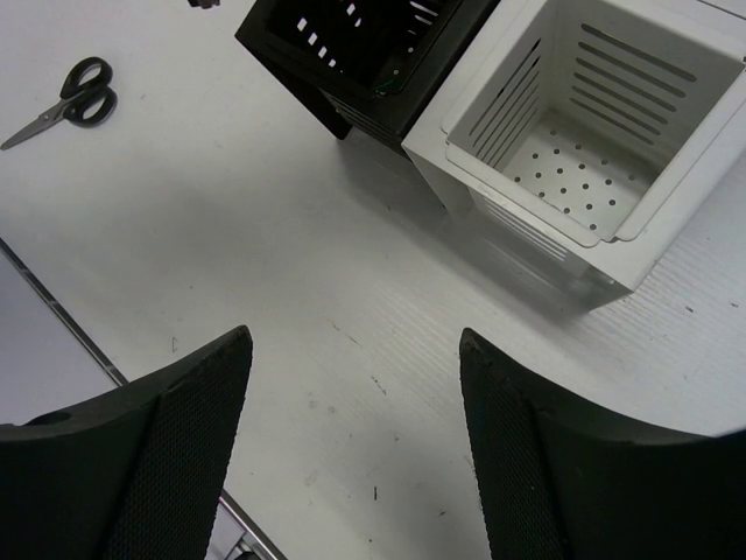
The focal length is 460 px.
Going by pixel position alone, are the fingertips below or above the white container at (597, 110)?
below
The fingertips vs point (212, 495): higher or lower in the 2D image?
higher
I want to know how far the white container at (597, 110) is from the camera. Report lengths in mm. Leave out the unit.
241
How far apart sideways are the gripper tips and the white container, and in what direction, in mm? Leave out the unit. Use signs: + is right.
125
